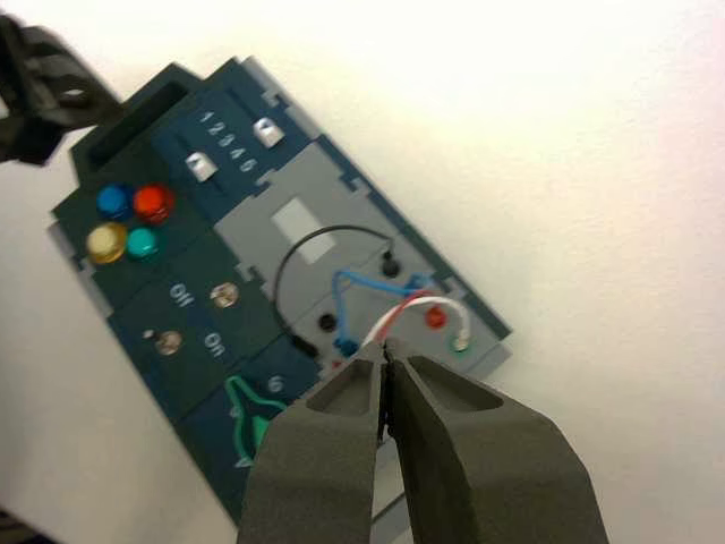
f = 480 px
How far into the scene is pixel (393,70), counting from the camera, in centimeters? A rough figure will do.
46 cm
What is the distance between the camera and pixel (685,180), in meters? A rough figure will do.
0.40 m
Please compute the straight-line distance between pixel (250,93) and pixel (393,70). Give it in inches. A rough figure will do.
6 in
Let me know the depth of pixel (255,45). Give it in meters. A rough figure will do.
0.49 m
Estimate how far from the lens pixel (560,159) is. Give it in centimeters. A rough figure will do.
42 cm
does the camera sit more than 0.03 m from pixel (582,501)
Yes
